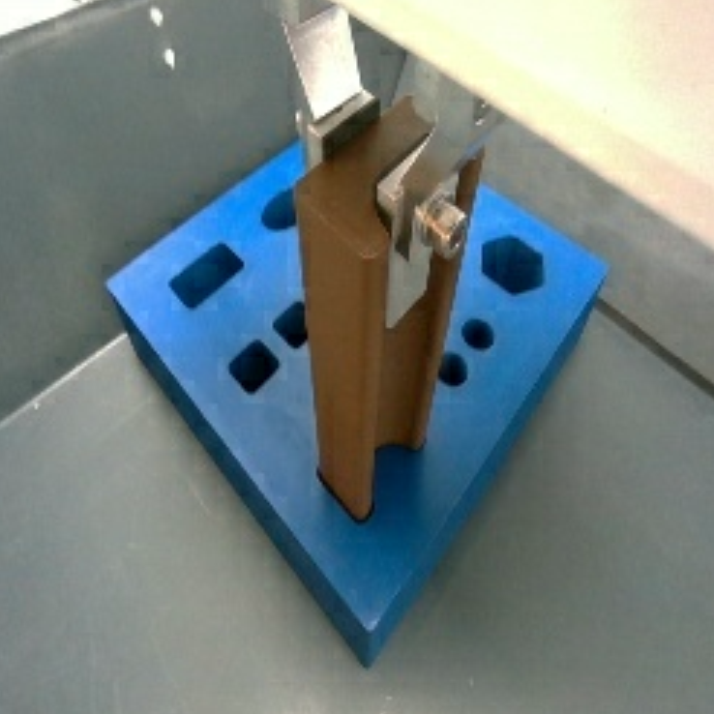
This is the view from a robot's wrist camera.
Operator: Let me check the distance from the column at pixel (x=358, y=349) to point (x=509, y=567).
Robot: About 17 cm.
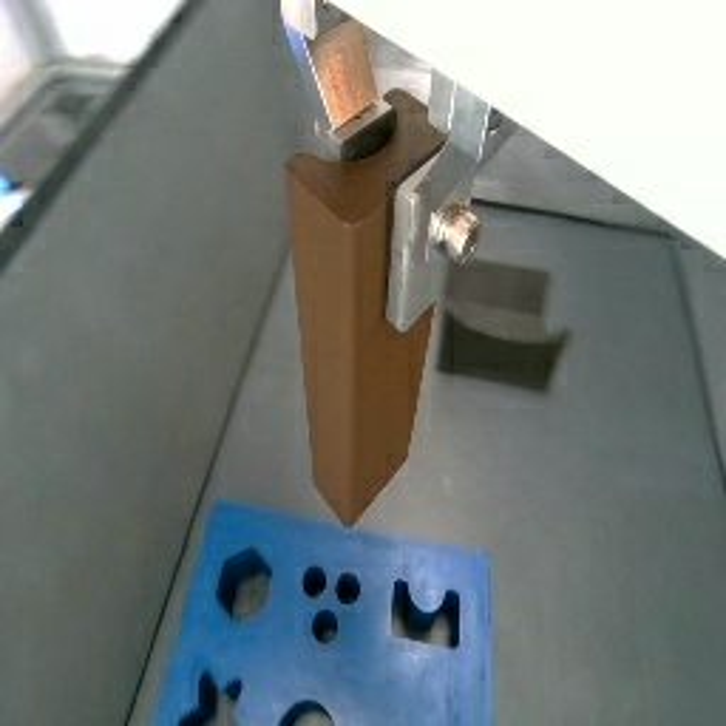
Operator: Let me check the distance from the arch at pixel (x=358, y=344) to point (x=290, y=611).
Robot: About 24 cm.
